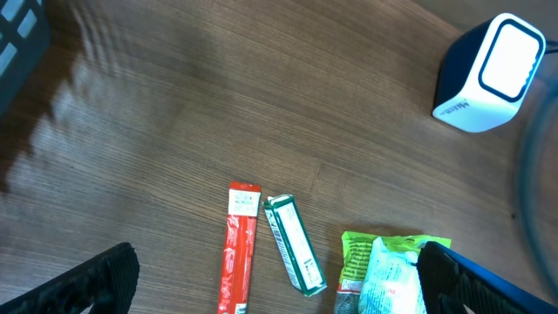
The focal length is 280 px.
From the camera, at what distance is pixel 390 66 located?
381mm

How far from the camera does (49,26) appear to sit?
26.7 cm

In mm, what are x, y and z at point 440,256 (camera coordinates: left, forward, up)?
(-48, 84, -29)

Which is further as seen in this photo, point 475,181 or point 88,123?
point 475,181

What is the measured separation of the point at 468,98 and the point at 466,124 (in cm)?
5.9

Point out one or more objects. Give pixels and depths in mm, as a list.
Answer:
- scanner (490,71): 332 mm

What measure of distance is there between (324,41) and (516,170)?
1.149 ft

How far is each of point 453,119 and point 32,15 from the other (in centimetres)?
46.4

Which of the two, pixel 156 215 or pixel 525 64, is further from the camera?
pixel 525 64

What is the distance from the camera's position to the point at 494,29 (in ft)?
1.067

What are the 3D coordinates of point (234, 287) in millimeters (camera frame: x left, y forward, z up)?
(44, 270, -124)

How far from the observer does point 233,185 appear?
290 mm

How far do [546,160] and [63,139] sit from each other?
25.61 inches

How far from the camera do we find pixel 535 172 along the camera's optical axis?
0.434 meters

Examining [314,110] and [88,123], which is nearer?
[88,123]

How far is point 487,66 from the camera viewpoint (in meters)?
0.331

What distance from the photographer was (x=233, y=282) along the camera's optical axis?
27.1cm

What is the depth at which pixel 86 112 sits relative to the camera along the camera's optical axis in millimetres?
266
